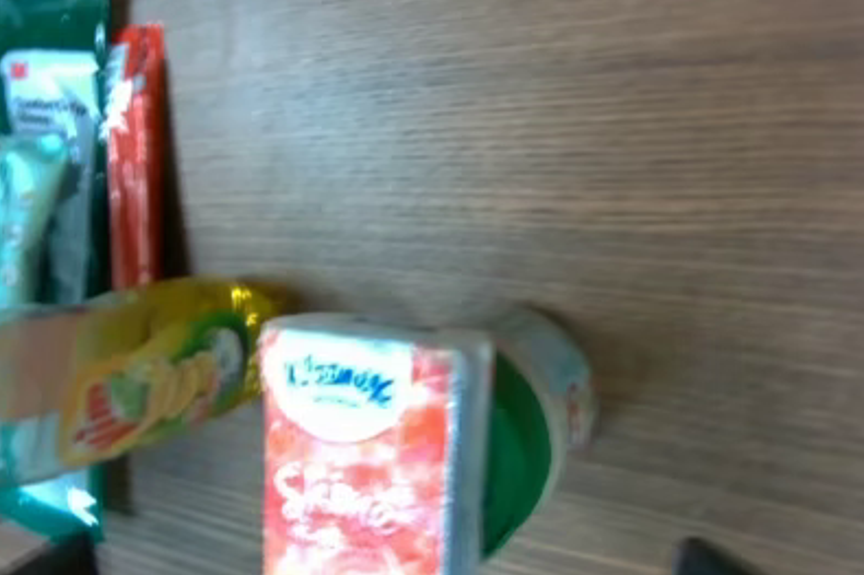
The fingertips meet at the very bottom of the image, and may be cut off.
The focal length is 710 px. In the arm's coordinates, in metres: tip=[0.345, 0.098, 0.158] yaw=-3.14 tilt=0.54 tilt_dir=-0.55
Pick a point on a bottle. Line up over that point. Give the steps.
Bottle: at (53, 388)
Where the gripper would land: (610, 346)
Offset right in the image ≈ -0.148 m
Offset up in the image ≈ -0.009 m
Image right, in the arm's axes = (cos(yaw), sin(yaw)) = (cos(-3.14), sin(-3.14)) = (-1.000, -0.002)
Image up, in the arm's axes = (-sin(yaw), cos(yaw)) = (0.002, -1.000)
Move = offset right * image right + offset up * image up = -0.148 * (-1.000, -0.002) + (-0.009) * (0.002, -1.000) = (0.148, 0.009) m
Goal = tip + move = (0.345, 0.098) + (0.148, 0.009) = (0.493, 0.107) m
Length of the move = sqrt(0.148^2 + 0.009^2) = 0.148 m
Lined up to begin with (within 0.02 m)? 0.148 >= 0.02, so no
